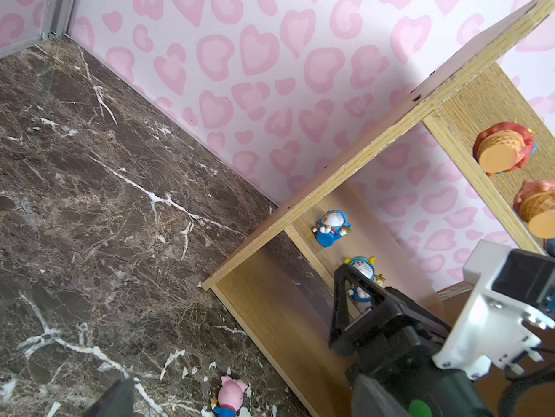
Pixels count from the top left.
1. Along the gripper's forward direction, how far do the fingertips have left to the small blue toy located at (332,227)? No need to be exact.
9 in
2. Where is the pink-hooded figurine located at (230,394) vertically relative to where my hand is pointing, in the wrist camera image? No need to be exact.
down: 9 in
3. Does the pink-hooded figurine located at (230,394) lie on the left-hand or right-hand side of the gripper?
left
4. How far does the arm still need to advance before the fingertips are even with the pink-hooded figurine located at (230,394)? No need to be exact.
6 in
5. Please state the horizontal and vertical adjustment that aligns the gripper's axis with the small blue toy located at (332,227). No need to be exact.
right: 4 in; down: 2 in
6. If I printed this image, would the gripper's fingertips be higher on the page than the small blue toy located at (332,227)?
no
